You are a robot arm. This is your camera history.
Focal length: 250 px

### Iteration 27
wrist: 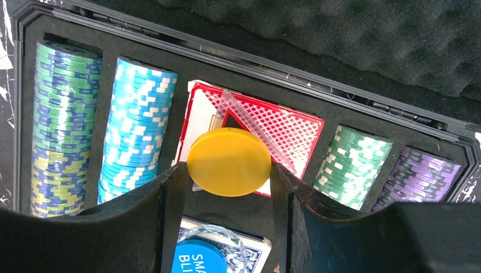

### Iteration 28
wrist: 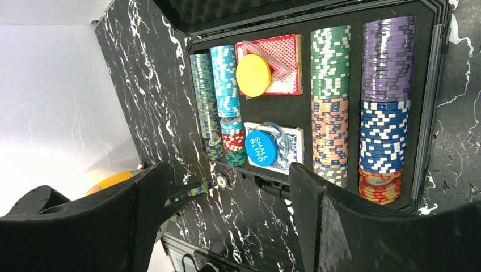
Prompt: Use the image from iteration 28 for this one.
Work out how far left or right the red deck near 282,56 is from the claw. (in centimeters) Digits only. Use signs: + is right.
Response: 5.7

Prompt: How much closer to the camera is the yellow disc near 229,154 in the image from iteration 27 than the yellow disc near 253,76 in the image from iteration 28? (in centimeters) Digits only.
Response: 14.9

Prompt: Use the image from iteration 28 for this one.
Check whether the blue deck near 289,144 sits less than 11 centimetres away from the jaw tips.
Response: No

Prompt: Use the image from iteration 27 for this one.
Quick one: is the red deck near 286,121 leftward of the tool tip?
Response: No

